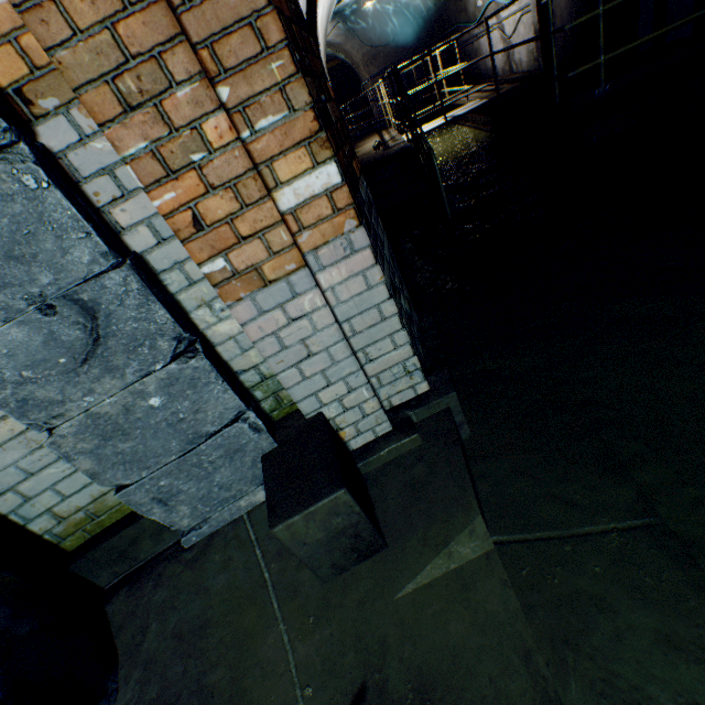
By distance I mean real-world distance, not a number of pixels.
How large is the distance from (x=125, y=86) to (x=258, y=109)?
41cm

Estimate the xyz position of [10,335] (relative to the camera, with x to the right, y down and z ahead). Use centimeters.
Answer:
(-111, -6, 115)

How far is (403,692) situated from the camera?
1.26m

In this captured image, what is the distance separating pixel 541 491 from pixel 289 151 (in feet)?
6.37

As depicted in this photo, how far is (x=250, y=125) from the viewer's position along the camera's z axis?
127 centimetres

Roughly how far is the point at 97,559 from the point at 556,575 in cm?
210

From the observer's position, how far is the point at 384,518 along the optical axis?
164 cm

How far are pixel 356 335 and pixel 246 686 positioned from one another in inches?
61.2

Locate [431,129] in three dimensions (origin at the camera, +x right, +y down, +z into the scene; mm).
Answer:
(1698, -4810, 7602)

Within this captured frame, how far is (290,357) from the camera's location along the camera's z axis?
157 cm

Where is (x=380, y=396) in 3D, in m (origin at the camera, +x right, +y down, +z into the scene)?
(0.16, 0.25, 2.00)

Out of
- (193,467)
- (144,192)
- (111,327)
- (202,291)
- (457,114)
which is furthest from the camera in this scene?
(457,114)

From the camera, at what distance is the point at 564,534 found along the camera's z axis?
1.60 meters

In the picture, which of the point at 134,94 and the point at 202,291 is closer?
the point at 134,94

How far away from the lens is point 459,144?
989 cm

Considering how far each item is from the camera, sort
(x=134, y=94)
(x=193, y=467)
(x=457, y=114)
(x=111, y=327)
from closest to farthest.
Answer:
(x=134, y=94) < (x=111, y=327) < (x=193, y=467) < (x=457, y=114)

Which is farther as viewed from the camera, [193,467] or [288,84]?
[193,467]

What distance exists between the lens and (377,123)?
622 inches

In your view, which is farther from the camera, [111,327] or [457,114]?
[457,114]

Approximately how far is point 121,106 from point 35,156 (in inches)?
11.2

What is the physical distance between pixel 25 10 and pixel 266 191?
0.71 metres

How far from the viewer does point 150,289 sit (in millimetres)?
1239

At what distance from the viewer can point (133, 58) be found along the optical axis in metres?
1.00
